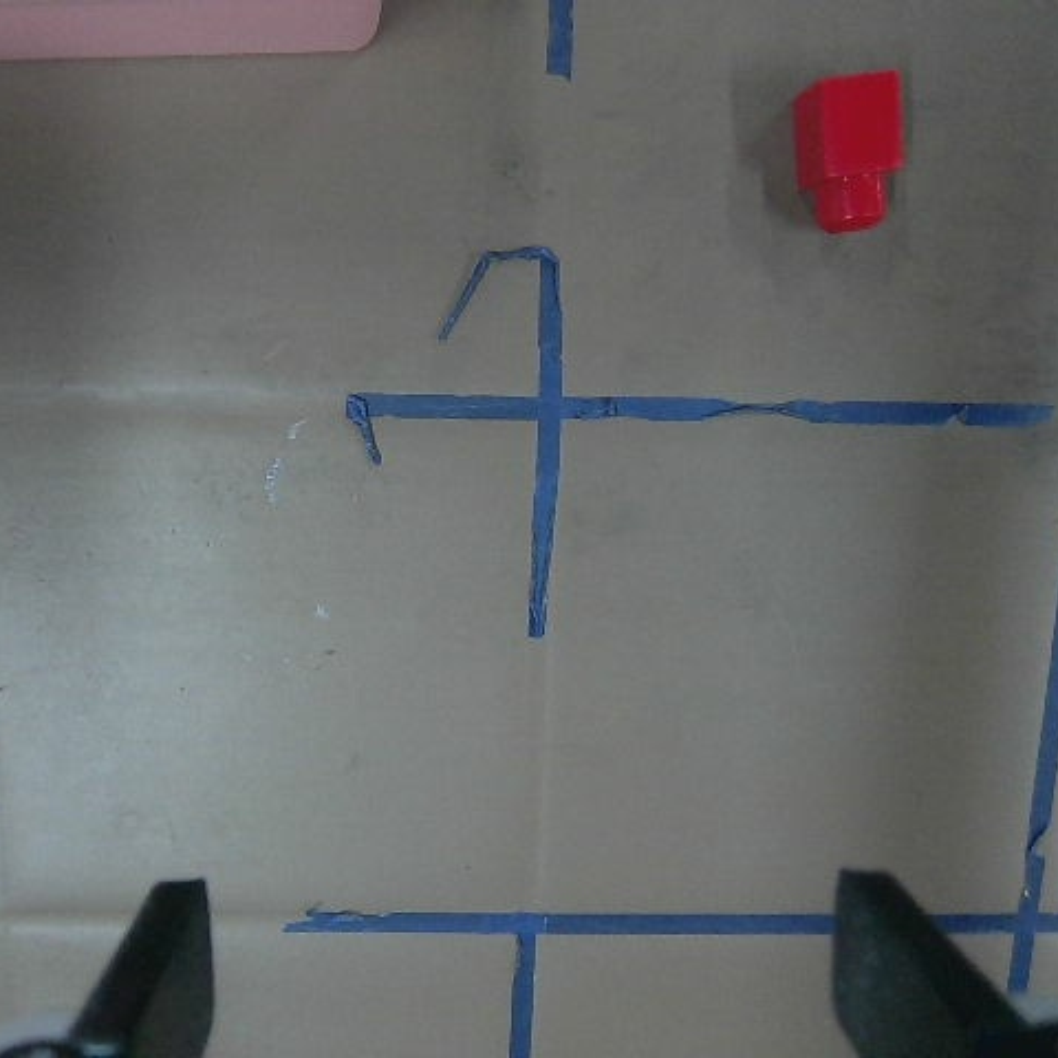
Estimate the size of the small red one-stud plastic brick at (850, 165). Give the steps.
True size ≈ 5.8 cm
Edge pixels: (846, 75), (854, 229)
Size in the image = √((854 − 846)² + (229 − 75)²) = 154 px
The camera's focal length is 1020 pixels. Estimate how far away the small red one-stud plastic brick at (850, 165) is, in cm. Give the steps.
Distance = focal length × true size / size in the image = 1020 × 5.8 / 154 = 38.4 cm
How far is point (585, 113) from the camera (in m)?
0.42
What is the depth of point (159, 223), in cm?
42.3
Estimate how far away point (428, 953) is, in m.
0.48
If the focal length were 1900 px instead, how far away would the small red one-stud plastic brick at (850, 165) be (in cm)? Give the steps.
Distance = focal length × true size / size in the image = 1900 × 5.8 / 154 = 71.6 cm
